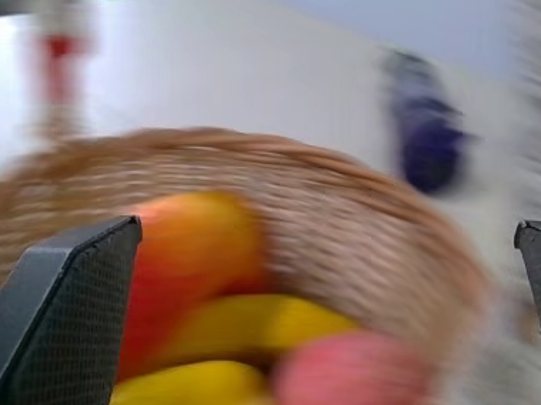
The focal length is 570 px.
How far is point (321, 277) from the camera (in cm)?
28.1
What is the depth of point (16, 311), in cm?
6.6
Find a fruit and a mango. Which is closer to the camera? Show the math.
Fruit: pixel (347, 388), depth ≈ 18.6 cm
Mango: pixel (243, 327), depth ≈ 24.2 cm
Comparison: 18.6 < 24.2
Closer: fruit
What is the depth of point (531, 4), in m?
0.103
